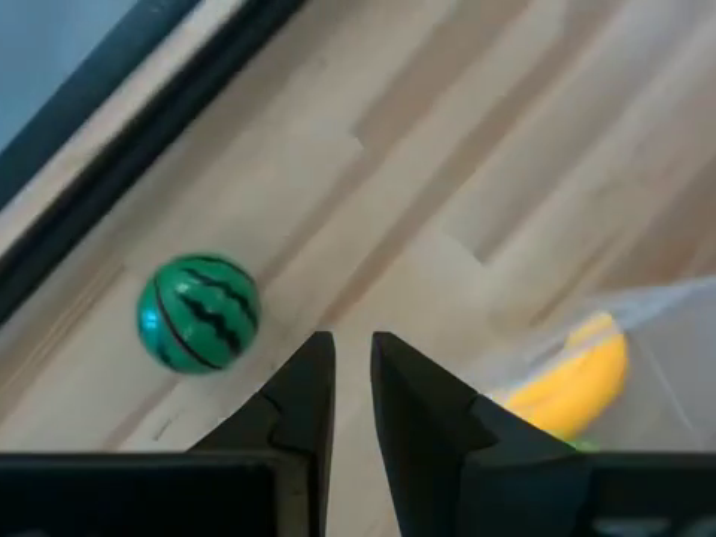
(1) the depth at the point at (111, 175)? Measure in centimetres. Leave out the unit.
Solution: 26.2
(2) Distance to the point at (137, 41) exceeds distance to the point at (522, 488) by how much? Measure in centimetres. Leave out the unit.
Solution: 22.2
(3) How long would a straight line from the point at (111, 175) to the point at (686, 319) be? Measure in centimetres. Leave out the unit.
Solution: 35.0
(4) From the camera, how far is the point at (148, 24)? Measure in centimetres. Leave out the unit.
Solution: 27.0
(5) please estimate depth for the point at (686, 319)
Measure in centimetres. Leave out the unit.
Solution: 30.6
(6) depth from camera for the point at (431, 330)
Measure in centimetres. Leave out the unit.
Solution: 28.7
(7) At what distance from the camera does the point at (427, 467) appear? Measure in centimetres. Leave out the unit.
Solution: 7.1
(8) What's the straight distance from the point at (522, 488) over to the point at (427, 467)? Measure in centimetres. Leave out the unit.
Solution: 2.7
